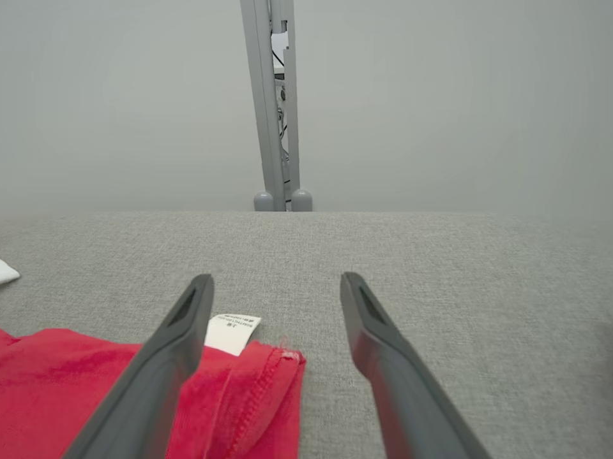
In terms of distance from the camera, by what margin does the grey upright post at (270, 108) exceed the white care label at (233, 331)? (Unit: mm) Number only.
=> 362
Depth reading at the surface at (299, 180)? (Unit: mm) Number only.
=> 606
Figure out whether the surface at (338, 51) or the surface at (582, 173) is nearer the camera.
=> surface at (338, 51)
The surface at (521, 54) vs the surface at (324, 310): how much deeper into the scene is the first? (Unit: mm) Number only.
=> 270
Less than 300 mm from the camera: is that where the surface at (229, 88) is?
=> No.
How far off is the surface at (230, 109) from whoever took this picture? (Unit: mm) Number only.
=> 531
Measure the straight-line distance from the white care label at (233, 331) to the surface at (582, 173). (Unit: mm) Number only.
=> 641
